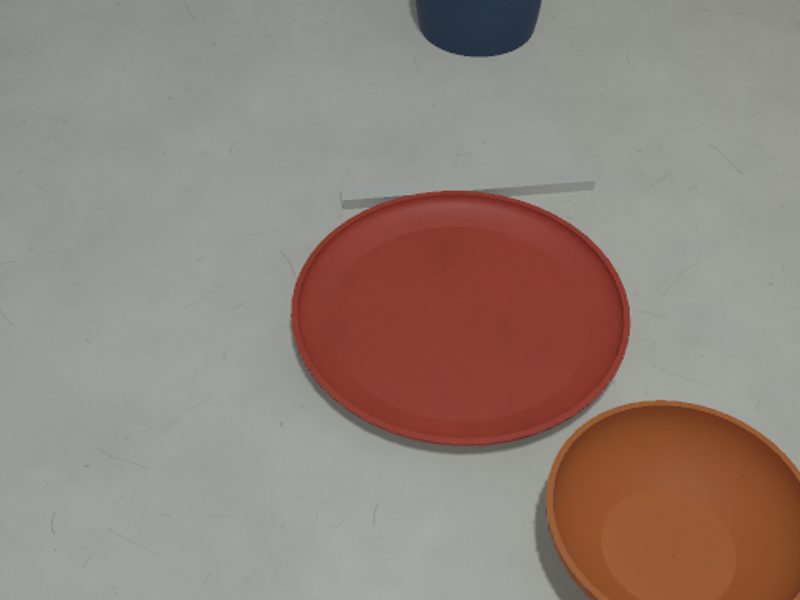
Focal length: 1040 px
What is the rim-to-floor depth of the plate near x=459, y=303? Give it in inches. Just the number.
0.4
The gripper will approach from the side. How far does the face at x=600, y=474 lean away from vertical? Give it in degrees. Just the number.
48
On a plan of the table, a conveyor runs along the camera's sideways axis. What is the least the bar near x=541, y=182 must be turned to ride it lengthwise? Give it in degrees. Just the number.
6
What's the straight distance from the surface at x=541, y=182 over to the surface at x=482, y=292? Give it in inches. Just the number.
3.8
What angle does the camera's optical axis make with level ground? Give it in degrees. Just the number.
48
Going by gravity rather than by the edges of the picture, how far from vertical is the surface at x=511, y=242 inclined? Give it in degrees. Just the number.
89
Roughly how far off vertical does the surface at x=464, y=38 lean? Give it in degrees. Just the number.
6
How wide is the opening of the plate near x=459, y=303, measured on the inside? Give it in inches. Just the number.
6.9
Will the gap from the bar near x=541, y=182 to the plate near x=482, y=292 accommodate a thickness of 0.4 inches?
No.
